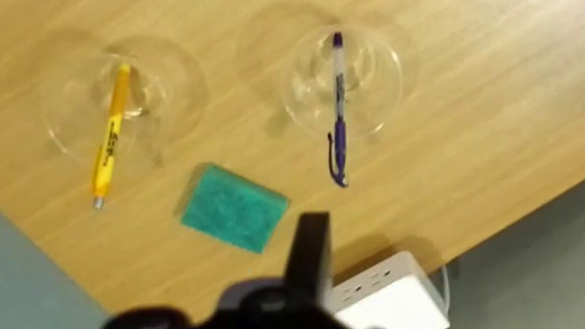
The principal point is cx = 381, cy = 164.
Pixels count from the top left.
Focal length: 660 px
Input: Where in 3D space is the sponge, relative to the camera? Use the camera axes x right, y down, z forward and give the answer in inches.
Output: (-5.4, 1.7, 24.1)
